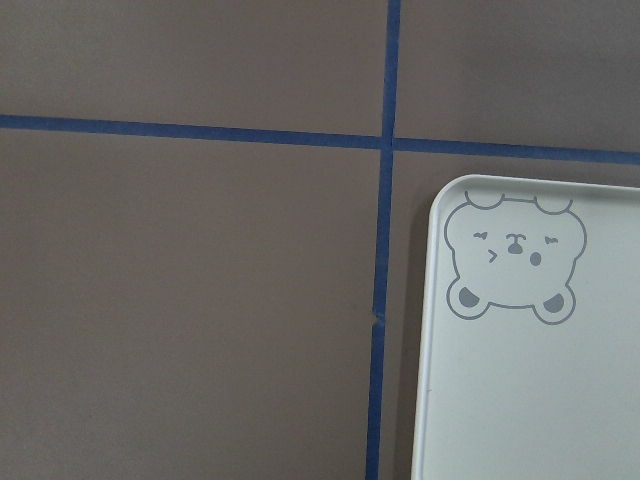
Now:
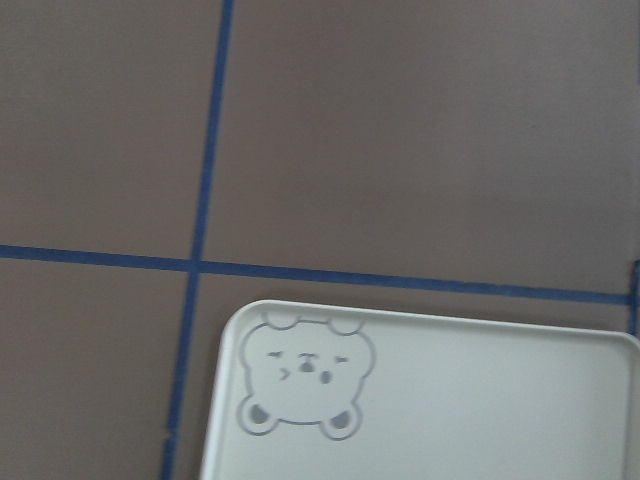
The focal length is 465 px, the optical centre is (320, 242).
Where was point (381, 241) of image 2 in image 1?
[587, 110]
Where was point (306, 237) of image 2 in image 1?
[506, 108]
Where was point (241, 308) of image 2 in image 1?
[447, 184]
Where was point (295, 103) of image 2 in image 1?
out of view
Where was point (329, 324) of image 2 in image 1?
[536, 202]
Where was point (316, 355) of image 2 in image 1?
[524, 235]
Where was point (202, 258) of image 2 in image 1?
[395, 135]
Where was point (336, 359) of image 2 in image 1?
[546, 240]
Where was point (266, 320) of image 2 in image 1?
[469, 199]
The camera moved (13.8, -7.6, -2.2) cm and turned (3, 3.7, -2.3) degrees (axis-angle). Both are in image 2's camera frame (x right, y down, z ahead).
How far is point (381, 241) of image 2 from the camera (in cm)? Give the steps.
Same point in image 1: (587, 110)
Lens distortion: small
Without the rotation = (587, 110) rotated by (-3, -3.7, 2.3) degrees = (550, 150)
Shift in x = 550 - 381 = 169 px
Pixels from centre = 550 - 320 = 230 px
Depth = (focal length * move right - pixels from centre * move ahead) / shift = (465 * 13.8 - 230 * (-2.2)) / 169 = (6417 - (-506)) / 169 = 6923 / 169 = 41.0 cm
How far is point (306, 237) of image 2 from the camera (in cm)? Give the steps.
Same point in image 1: (506, 108)
Lens distortion: small
Without the rotation = (506, 108) rotated by (-3, -3.7, 2.3) degrees = (474, 143)
Shift in x = 474 - 306 = 168 px
Pixels from centre = 474 - 320 = 154 px
Depth = (focal length * move right - pixels from centre * move ahead) / shift = (465 * 13.8 - 154 * (-2.2)) / 168 = (6417 - (-338.8)) / 168 = 6755.8 / 168 = 40.2 cm
